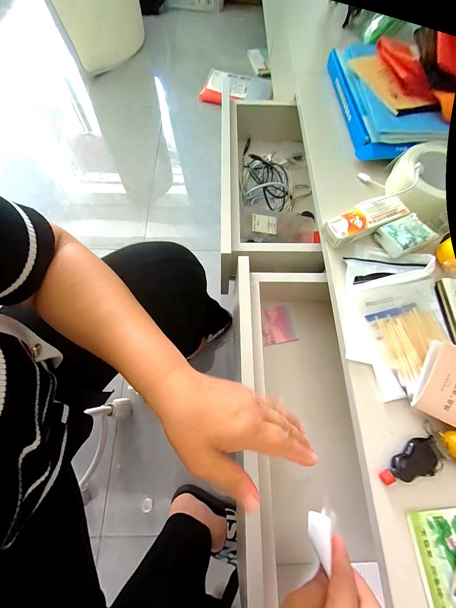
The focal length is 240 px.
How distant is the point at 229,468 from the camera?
0.624 ft

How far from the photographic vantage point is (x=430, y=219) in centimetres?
38.6

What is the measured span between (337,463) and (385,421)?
213mm

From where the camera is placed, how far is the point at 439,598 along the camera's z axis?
0.24m

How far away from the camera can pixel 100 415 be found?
583 millimetres

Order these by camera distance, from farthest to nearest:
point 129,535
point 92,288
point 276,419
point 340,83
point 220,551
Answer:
1. point 129,535
2. point 220,551
3. point 340,83
4. point 92,288
5. point 276,419

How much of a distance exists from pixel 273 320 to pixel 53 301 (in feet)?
1.20

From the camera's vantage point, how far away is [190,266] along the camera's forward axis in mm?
371

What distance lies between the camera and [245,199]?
0.58m

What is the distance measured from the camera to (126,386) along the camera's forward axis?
678 millimetres

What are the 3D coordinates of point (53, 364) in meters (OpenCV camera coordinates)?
(-0.239, 0.083, 0.323)

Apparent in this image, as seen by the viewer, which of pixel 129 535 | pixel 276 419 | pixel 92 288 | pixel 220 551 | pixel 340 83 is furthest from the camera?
pixel 129 535

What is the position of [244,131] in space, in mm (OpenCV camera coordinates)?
(59, -604, 828)

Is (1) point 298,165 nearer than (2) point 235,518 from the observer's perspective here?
No

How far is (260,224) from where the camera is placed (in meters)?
0.51

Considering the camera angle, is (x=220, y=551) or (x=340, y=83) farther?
(x=220, y=551)

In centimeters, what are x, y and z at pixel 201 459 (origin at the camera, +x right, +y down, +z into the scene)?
(-2.1, 12.0, 18.3)

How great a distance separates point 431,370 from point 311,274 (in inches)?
8.45

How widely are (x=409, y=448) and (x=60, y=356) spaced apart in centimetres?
45.9

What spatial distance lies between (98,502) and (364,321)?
773 millimetres

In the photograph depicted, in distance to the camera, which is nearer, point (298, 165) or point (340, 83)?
point (340, 83)

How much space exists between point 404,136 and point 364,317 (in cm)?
37.3

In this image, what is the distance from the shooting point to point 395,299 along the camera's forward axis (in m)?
0.35
